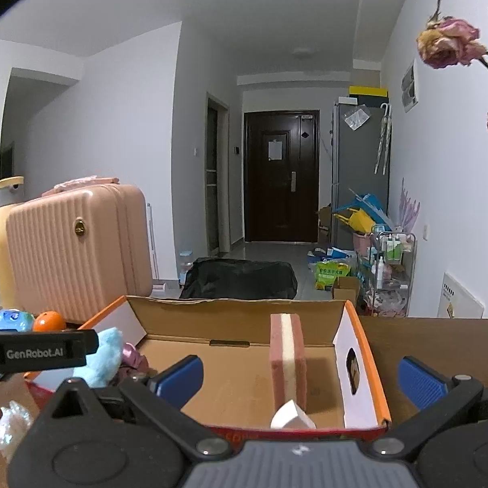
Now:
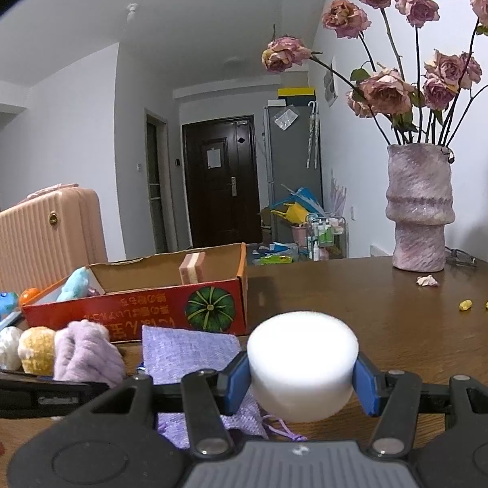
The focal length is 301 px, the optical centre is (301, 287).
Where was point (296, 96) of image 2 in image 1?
[368, 96]
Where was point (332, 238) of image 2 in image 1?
[400, 256]
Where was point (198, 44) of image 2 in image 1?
[267, 31]
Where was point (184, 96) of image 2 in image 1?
[248, 84]
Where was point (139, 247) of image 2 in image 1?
[190, 237]
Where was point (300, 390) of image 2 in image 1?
out of view
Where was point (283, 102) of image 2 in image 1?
[354, 100]
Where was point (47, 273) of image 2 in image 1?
[70, 293]
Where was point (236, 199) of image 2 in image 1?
[294, 195]
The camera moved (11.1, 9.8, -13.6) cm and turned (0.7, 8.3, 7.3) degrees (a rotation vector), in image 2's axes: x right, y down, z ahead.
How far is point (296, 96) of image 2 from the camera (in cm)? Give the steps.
Same point in image 1: (368, 96)
Lens distortion: too large to triangulate
Estimated depth ≈ 272.3 cm
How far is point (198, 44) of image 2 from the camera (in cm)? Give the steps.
Same point in image 1: (267, 31)
Lens distortion: too large to triangulate
Estimated depth ≈ 236.2 cm
